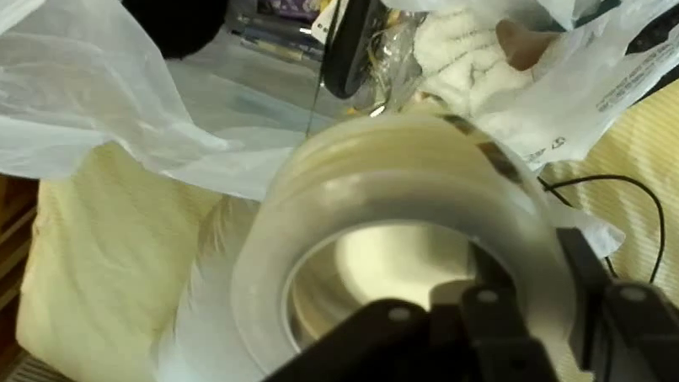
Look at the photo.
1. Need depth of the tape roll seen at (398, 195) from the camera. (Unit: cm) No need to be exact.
14 centimetres, roughly.
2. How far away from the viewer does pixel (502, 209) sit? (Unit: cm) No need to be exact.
Looks like 14 centimetres.
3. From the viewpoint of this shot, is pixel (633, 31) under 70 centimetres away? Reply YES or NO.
YES
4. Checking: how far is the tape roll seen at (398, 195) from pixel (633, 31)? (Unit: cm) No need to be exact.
I'd say 27 centimetres.
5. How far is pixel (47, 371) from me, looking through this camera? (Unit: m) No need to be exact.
Looks like 1.26 metres.
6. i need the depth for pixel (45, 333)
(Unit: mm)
That's 1155 millimetres.
